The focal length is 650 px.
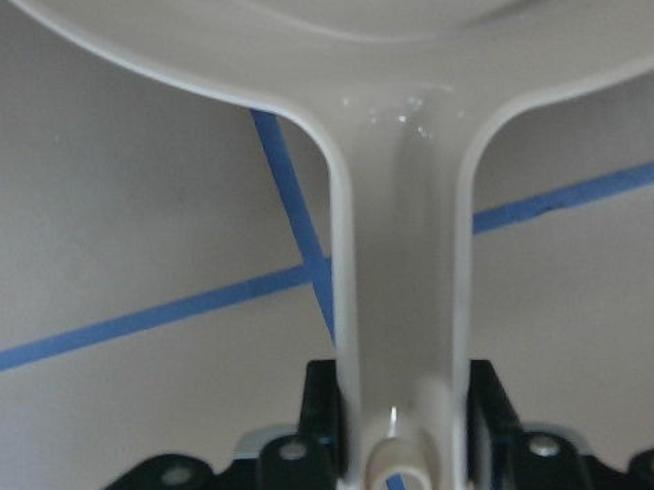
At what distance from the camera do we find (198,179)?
292 millimetres

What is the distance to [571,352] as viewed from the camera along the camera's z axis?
31.2 cm

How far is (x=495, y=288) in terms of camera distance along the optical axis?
0.303 metres

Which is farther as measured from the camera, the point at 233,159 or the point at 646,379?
the point at 646,379

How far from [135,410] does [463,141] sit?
0.814ft

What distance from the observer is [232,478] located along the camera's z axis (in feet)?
0.362

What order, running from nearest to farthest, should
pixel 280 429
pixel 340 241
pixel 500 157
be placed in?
1. pixel 280 429
2. pixel 340 241
3. pixel 500 157

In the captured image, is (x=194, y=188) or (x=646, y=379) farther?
(x=646, y=379)

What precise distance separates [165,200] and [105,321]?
0.069m

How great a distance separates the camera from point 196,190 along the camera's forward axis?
0.963 ft

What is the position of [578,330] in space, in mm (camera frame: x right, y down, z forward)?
(121, 41, 308)

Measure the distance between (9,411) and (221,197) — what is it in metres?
0.159

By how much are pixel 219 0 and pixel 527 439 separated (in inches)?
5.83

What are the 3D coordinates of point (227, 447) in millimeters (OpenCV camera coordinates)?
(-51, 104, 337)

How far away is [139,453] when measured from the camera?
13.38 inches

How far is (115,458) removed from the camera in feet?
1.119

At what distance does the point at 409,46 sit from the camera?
0.195m

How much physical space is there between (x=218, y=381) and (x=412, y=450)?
18.7 centimetres

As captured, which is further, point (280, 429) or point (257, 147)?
point (257, 147)

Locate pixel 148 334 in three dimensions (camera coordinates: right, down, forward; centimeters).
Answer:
(-8.6, 4.3, 31.7)

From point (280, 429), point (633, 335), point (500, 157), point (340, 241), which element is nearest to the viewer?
point (280, 429)

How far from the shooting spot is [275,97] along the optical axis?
0.510 feet

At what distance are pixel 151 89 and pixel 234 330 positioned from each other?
0.385 ft
